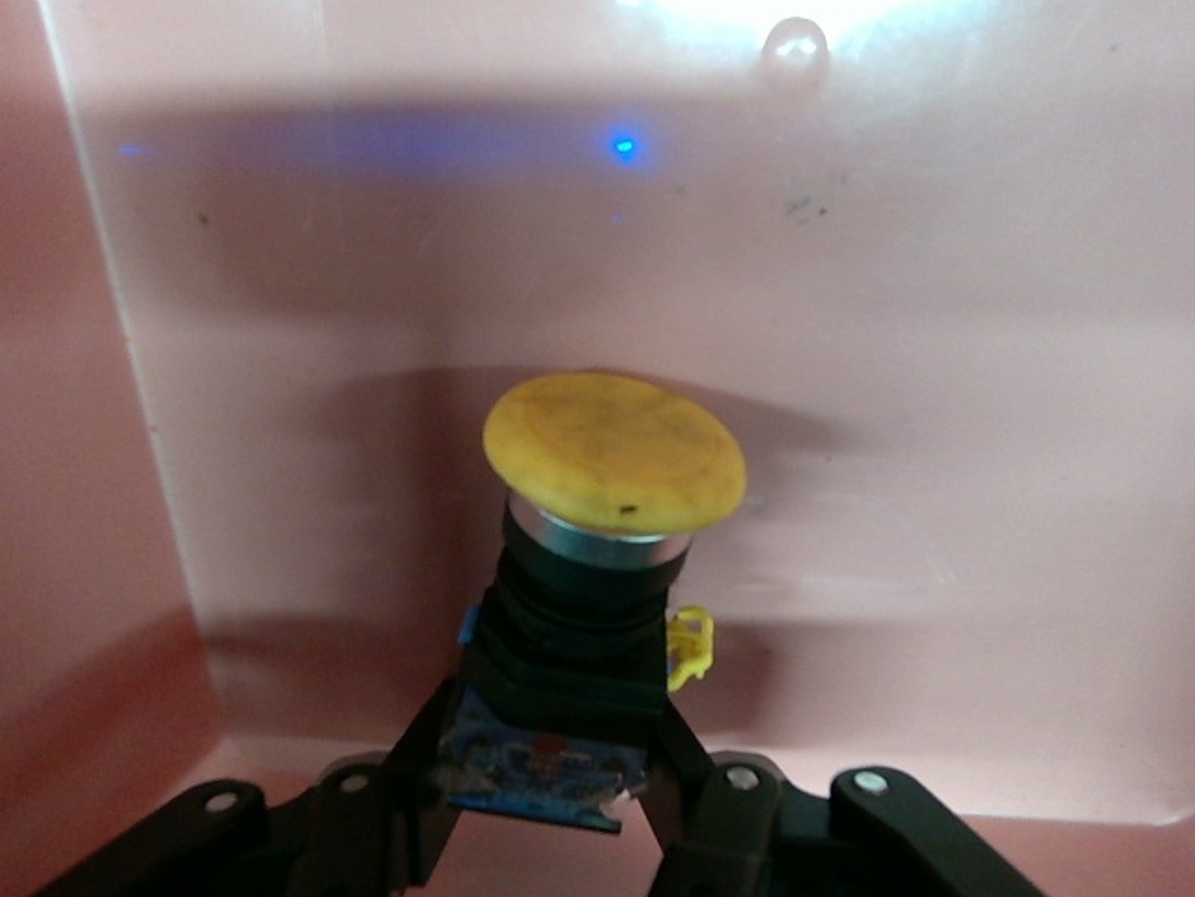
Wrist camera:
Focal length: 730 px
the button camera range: 3.9 in
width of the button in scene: 1.5 in
